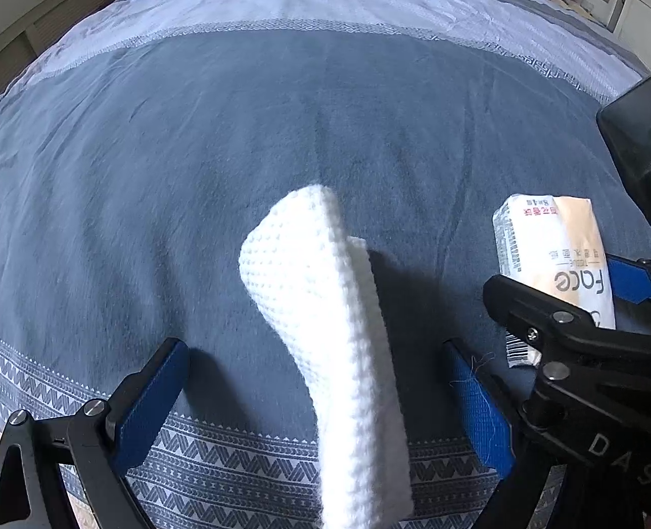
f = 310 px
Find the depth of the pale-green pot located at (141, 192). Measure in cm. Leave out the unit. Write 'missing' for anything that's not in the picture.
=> missing
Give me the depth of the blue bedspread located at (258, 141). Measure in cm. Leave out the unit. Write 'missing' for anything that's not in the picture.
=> 15.0
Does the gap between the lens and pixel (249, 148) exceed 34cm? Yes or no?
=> No
